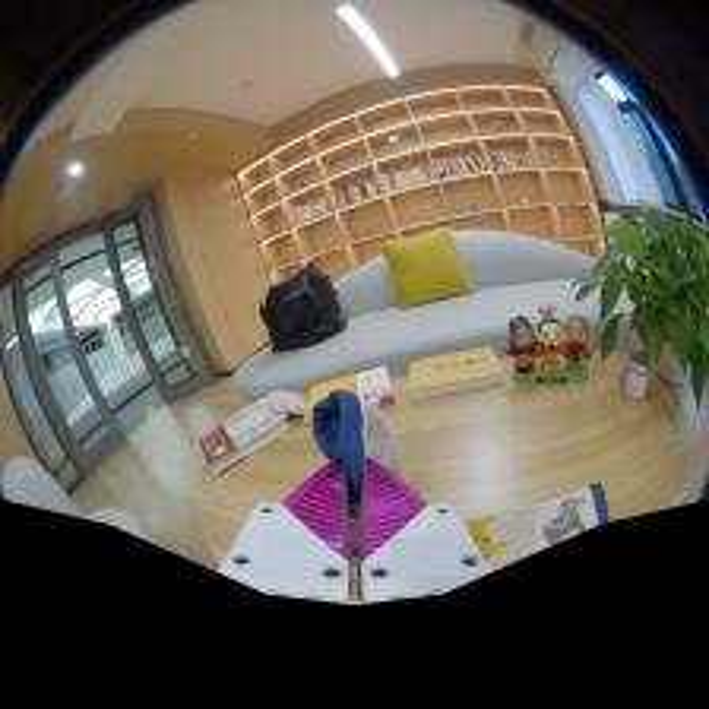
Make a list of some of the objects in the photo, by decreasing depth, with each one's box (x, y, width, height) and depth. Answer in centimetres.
1. wooden bookshelf: [237, 85, 368, 197], 211.5 cm
2. yellow pillow: [380, 228, 95, 79], 132.8 cm
3. grey sofa: [234, 231, 364, 171], 127.3 cm
4. black bag: [260, 263, 85, 88], 119.5 cm
5. yellow book: [304, 367, 88, 57], 64.7 cm
6. yellow book: [408, 348, 95, 51], 56.3 cm
7. colorful figurine: [503, 317, 35, 56], 46.9 cm
8. colorful figurine: [538, 307, 25, 66], 43.4 cm
9. colorful figurine: [563, 313, 32, 67], 39.6 cm

